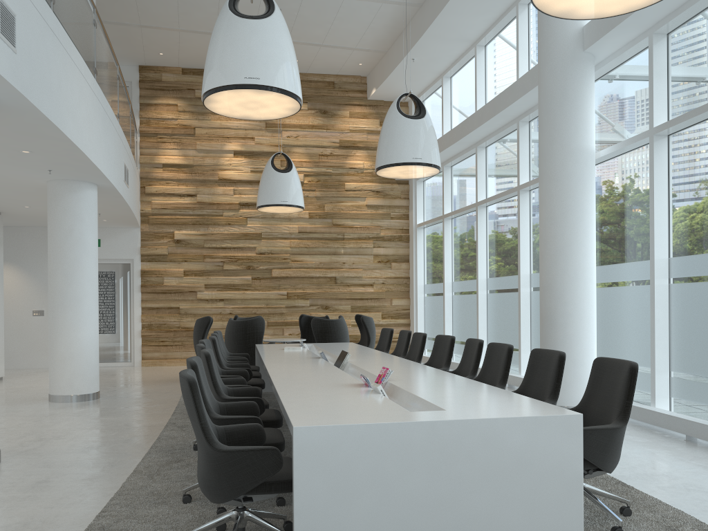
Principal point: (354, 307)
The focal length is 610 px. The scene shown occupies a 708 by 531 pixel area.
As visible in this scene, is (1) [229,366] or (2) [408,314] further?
(2) [408,314]

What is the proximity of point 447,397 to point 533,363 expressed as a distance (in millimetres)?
1220

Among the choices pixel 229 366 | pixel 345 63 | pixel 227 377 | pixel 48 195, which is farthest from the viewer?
pixel 345 63

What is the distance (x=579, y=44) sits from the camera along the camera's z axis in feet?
23.7

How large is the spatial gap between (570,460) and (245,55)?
3936 mm

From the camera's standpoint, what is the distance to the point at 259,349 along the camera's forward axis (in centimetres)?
819

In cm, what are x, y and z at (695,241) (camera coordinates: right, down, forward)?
(346, -67, 621)

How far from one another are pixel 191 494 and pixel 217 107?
331 cm

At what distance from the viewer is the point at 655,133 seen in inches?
258

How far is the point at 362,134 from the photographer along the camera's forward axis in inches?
566

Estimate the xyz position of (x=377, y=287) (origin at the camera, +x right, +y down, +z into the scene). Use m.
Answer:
(0.55, -0.47, 14.45)

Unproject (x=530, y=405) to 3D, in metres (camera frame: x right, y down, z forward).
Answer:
(1.00, 0.55, 3.45)

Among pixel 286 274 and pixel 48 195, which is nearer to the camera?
pixel 48 195

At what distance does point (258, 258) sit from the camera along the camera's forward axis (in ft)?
45.9

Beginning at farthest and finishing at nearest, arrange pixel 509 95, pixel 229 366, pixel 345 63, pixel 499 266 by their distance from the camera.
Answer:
pixel 345 63 > pixel 499 266 > pixel 509 95 > pixel 229 366

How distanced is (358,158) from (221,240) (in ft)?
12.2

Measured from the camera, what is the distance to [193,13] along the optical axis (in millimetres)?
11246

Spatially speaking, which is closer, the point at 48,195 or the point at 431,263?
the point at 48,195

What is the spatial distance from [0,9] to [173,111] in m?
9.41

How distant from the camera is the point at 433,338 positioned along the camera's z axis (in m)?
13.8

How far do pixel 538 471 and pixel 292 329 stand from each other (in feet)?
37.0

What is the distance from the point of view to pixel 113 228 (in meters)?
13.6

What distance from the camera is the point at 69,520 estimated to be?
149 inches
